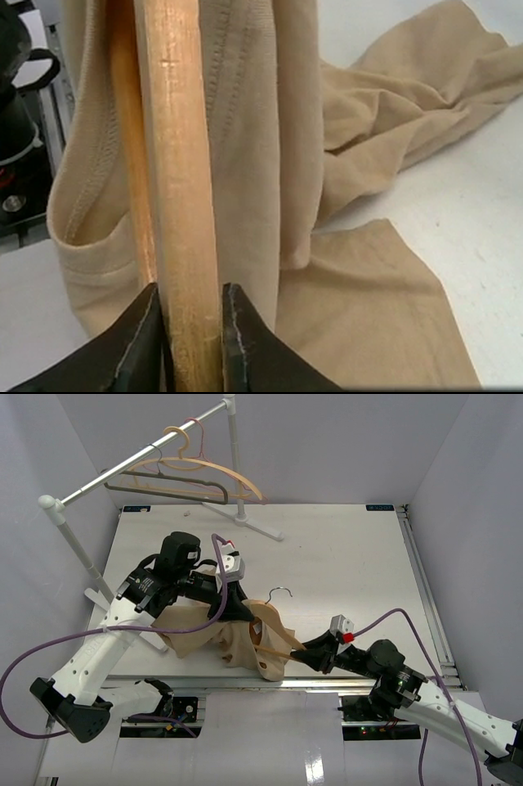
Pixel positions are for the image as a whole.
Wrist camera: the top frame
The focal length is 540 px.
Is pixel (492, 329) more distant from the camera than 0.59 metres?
nope
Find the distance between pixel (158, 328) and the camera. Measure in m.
Depth: 0.110 metres.
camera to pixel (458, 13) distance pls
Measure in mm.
About 514 millimetres from the camera.
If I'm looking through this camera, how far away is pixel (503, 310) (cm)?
Pixel (503, 310) sits about 33.9 centimetres away.
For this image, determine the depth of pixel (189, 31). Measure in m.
Around 0.114 metres.
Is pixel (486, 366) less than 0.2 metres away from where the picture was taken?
nope
